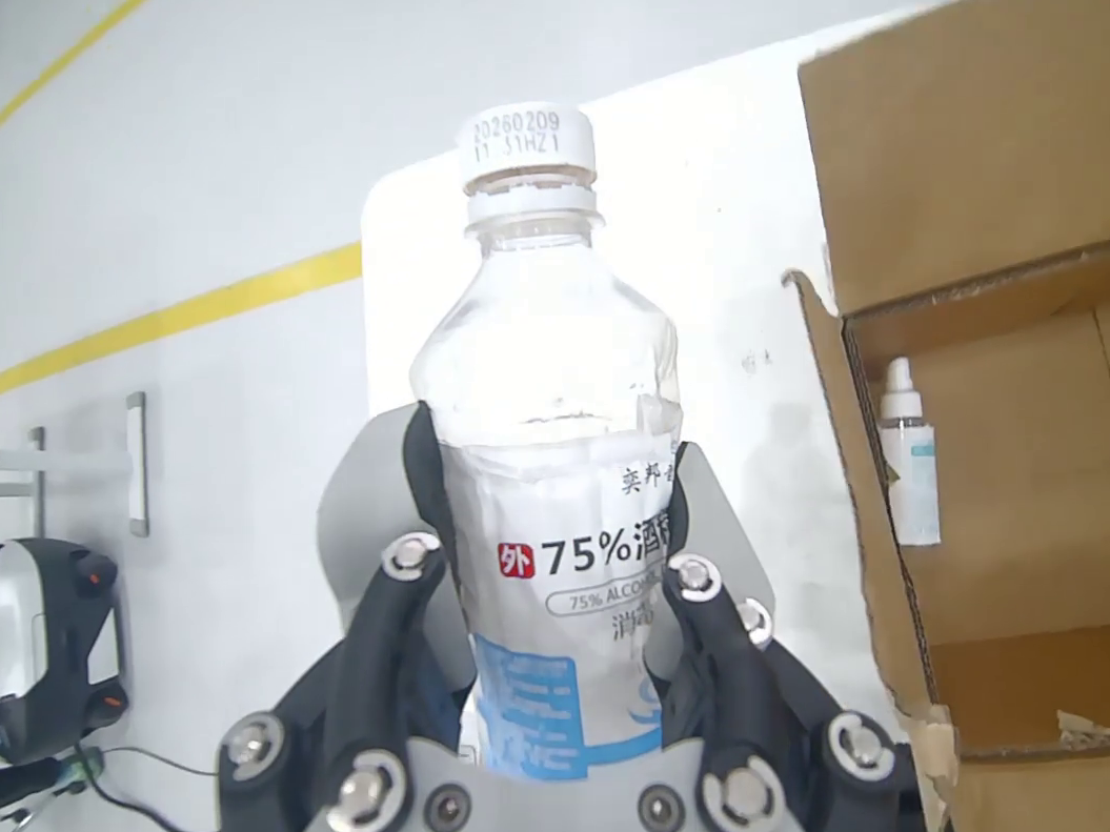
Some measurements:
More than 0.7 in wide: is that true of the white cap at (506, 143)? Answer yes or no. yes
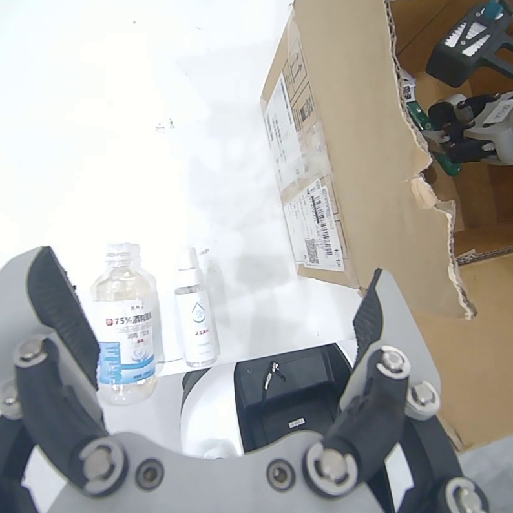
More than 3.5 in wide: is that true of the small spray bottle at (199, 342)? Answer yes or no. no
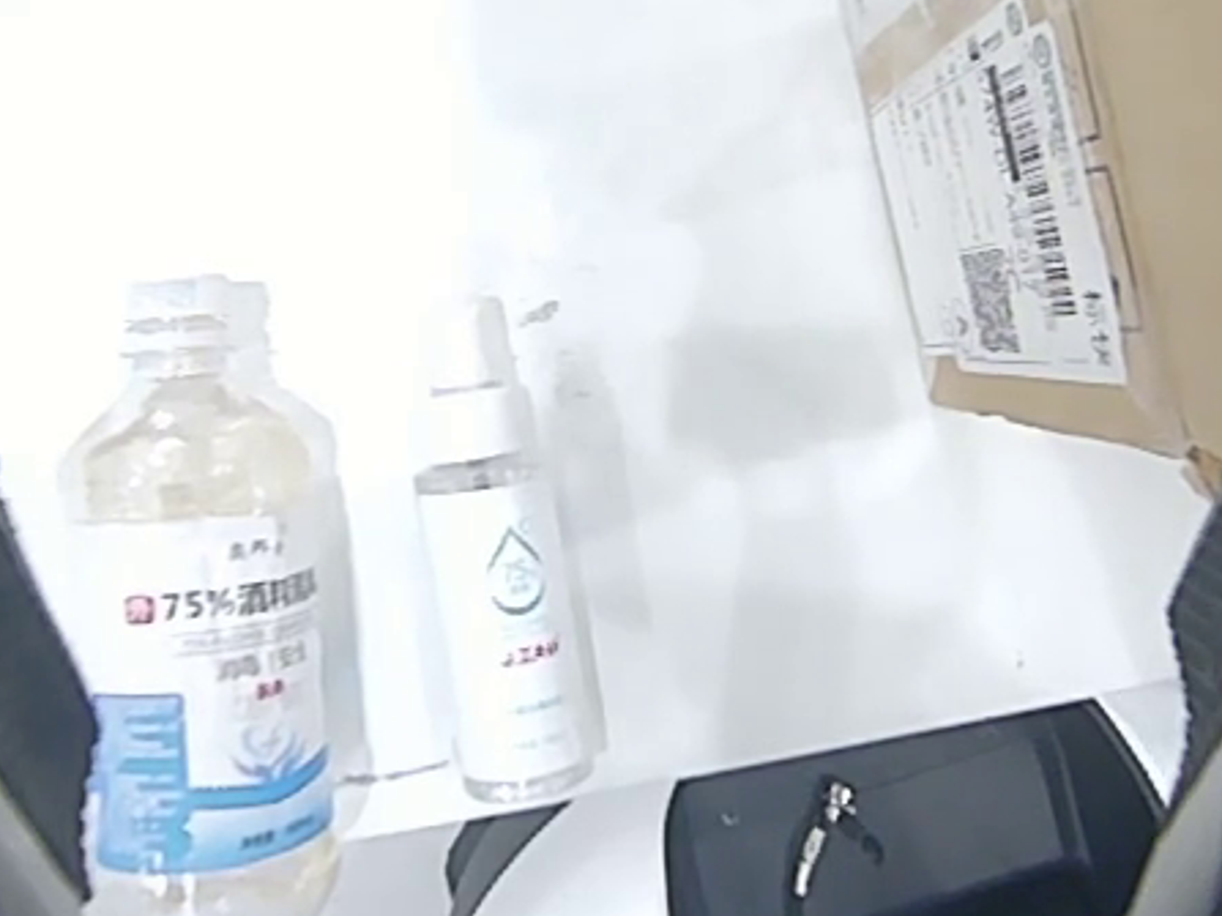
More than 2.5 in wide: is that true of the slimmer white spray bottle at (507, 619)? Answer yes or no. no
